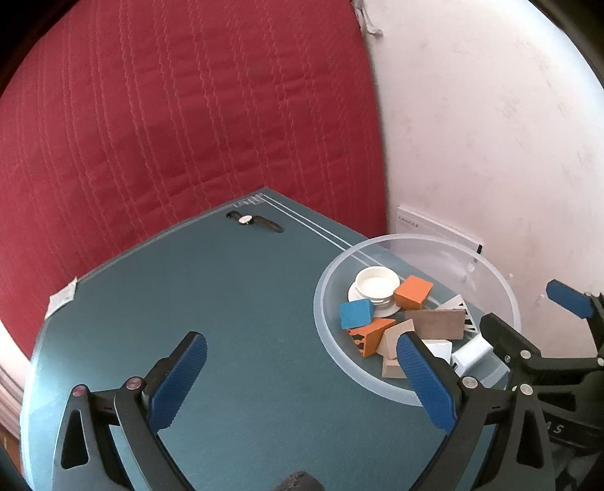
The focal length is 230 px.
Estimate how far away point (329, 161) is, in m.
0.717
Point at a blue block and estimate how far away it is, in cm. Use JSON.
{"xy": [355, 314], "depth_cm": 21.5}
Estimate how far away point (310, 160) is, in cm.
68.3
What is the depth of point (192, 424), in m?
0.164
